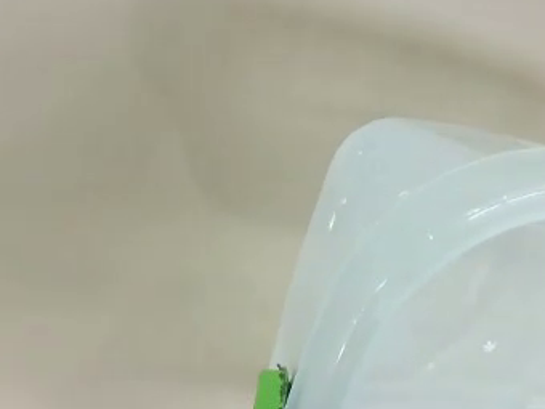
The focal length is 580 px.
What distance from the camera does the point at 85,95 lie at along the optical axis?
0.862ft

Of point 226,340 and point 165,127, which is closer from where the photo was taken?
point 165,127

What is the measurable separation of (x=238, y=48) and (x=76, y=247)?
0.13 meters

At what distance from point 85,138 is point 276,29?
10.5cm

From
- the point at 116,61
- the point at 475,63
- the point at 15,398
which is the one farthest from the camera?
the point at 15,398

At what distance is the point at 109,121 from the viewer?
26.9 centimetres

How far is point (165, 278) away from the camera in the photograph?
307 millimetres

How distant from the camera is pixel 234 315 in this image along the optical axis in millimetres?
324

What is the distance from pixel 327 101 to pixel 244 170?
5.4 centimetres

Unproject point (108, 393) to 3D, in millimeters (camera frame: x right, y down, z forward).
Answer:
(-101, 114, 332)

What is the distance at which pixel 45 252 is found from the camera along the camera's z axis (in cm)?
29.0

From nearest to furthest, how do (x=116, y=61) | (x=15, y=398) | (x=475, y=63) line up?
(x=116, y=61) < (x=475, y=63) < (x=15, y=398)

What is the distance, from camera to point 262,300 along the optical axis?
0.32 metres

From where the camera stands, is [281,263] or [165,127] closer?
[165,127]

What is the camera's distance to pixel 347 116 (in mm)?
287

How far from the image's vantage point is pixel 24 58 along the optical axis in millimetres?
251

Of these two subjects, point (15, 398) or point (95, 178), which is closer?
point (95, 178)

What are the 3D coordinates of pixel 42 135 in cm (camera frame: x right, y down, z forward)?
(-11.1, -3.5, 26.6)

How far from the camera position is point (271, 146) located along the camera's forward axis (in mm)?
288

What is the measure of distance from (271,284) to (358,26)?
145 millimetres

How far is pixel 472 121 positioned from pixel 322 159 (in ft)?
0.28

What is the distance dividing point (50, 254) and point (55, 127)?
0.07 metres

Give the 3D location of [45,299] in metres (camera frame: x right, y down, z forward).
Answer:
(-0.125, 0.050, 0.301)
